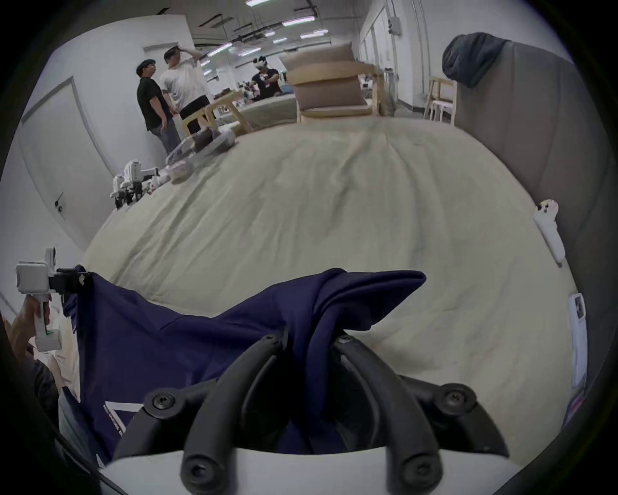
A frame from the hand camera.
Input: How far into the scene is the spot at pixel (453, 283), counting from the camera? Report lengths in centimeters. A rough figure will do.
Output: ~15 cm
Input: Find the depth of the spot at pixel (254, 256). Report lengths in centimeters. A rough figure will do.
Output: ~22 cm
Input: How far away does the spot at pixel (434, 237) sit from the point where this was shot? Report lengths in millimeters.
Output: ~189 mm
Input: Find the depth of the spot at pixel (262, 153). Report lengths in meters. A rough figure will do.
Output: ~0.44 m
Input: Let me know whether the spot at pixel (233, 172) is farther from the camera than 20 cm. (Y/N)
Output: Y
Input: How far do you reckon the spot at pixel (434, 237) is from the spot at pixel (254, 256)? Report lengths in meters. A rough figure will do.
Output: ~0.22 m
